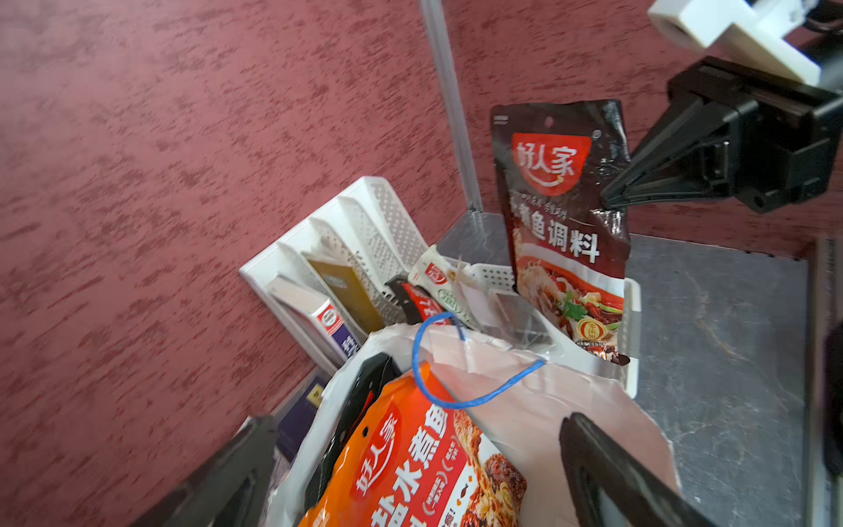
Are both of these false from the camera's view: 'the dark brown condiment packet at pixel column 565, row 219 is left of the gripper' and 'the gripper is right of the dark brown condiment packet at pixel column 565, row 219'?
yes

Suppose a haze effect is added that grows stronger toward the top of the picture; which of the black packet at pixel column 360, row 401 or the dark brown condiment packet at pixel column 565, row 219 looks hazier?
the dark brown condiment packet

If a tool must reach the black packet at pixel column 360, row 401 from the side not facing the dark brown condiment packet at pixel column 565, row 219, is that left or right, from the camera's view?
left

